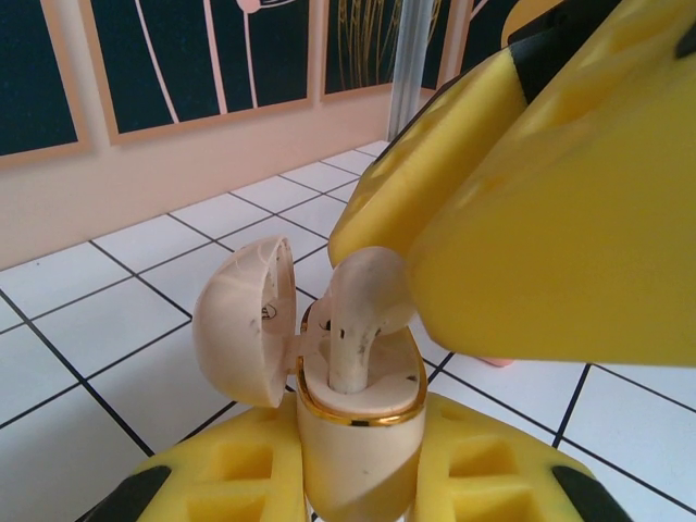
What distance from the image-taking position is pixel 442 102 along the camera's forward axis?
0.098 meters

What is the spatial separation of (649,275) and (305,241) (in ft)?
1.602

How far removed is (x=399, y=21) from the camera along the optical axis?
0.798 meters

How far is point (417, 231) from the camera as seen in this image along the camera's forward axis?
86mm

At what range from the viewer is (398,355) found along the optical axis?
76 millimetres

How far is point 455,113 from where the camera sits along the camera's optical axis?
0.088m

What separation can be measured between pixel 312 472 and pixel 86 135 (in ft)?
1.618

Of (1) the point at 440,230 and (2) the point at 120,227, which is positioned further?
(2) the point at 120,227

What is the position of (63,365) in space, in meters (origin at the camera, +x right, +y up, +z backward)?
(-0.222, -0.081, -0.336)

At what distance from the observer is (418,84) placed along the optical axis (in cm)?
85.8

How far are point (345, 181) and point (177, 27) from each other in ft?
1.037

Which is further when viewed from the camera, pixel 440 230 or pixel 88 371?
pixel 88 371

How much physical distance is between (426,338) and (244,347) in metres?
0.350

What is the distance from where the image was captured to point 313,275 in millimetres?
466

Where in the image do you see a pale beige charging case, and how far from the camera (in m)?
[350, 436], 0.063 m

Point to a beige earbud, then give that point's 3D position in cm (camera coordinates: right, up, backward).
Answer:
[359, 315], at (0.2, -0.8, -6.4)

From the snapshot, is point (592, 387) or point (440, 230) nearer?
point (440, 230)

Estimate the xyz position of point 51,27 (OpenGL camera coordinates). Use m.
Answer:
(-0.270, 0.216, -0.391)

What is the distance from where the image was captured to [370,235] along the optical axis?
0.082m
